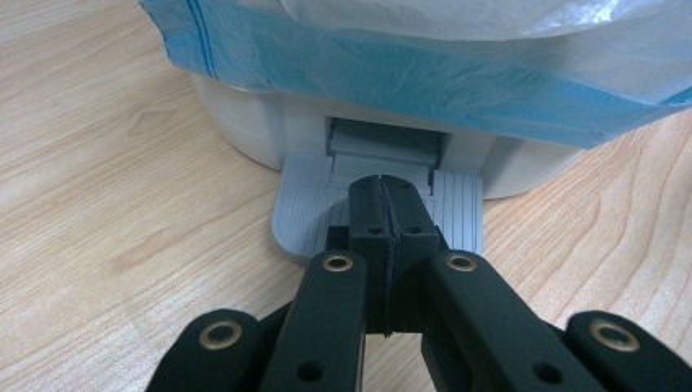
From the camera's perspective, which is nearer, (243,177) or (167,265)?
(167,265)

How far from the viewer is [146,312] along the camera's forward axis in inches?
4.28

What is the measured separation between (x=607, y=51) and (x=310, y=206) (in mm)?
78

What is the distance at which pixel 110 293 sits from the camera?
0.11m

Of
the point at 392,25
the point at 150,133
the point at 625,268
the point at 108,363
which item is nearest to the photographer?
the point at 392,25

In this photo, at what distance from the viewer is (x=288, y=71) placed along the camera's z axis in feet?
0.29

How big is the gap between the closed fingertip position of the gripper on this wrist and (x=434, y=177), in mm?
27

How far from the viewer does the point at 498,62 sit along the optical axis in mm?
76

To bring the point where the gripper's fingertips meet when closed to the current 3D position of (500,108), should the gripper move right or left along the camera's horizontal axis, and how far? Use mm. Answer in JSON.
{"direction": "right", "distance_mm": 28}

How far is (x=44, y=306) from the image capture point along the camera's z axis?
4.29 inches

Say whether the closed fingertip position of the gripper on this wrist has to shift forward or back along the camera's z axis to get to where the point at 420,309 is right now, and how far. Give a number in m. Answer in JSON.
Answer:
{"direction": "back", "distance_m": 0.036}

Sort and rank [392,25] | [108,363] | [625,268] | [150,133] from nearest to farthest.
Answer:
[392,25]
[108,363]
[625,268]
[150,133]

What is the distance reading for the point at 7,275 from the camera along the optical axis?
11.4 centimetres

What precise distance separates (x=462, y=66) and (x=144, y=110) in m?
0.14

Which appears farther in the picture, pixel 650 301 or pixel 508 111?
pixel 650 301

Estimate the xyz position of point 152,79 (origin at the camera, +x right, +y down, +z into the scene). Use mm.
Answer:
(-94, -57, 171)

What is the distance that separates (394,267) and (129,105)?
149 millimetres

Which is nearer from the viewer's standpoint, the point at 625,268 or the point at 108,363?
the point at 108,363

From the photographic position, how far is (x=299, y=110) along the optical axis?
0.11m

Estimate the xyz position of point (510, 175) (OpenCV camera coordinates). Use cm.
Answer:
(5.5, -0.7, 11.9)

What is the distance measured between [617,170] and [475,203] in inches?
3.01

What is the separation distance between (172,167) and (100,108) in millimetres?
53

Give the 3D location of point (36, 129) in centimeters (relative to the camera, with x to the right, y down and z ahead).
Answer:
(-13.3, -2.9, 15.1)

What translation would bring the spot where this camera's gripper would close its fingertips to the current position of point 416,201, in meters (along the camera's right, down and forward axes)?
(0.008, -0.006, -0.026)

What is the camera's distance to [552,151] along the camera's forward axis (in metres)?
0.11

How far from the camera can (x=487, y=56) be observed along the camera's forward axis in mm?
75

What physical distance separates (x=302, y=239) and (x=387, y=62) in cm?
5.2
